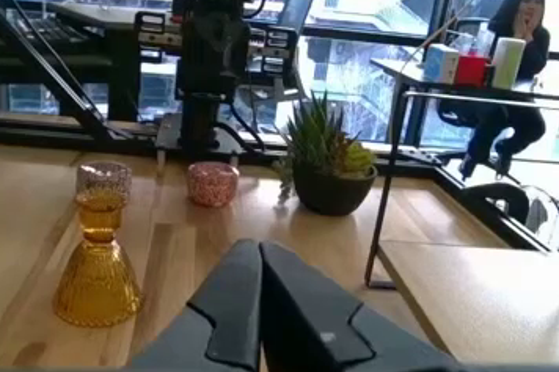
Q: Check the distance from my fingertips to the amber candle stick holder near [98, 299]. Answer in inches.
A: 11.9 in
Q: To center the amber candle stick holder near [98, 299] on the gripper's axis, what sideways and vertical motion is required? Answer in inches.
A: left: 3.9 in; down: 6.6 in
